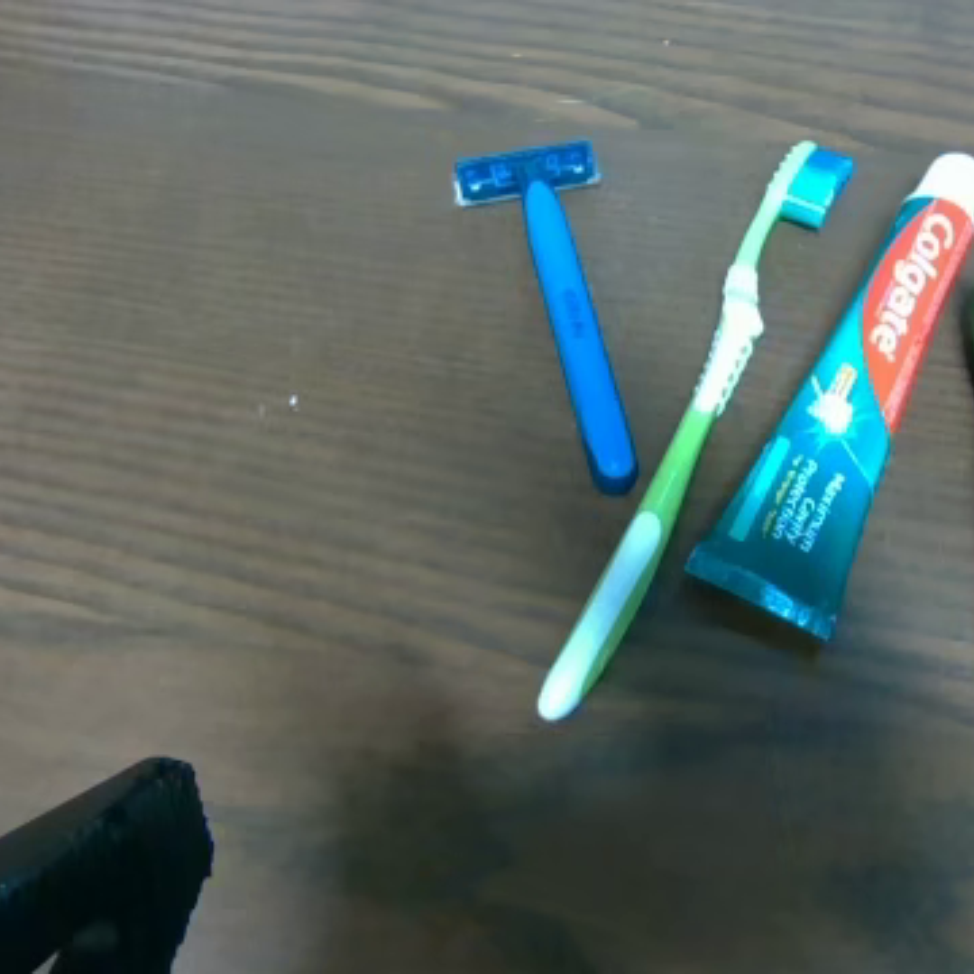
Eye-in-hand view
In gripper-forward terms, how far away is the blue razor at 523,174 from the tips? 0.197 meters
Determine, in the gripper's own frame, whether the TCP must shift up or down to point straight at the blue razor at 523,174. Up
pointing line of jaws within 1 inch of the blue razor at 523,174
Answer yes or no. No
